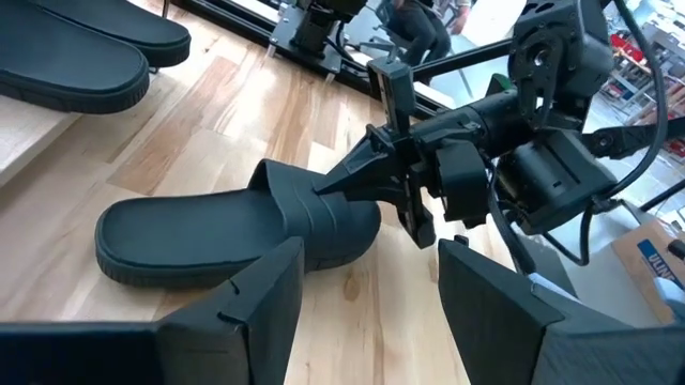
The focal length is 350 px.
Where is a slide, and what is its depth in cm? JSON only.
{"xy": [174, 241], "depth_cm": 26.4}
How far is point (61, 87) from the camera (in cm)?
24.5
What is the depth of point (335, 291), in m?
0.328
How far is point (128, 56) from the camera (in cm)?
29.2
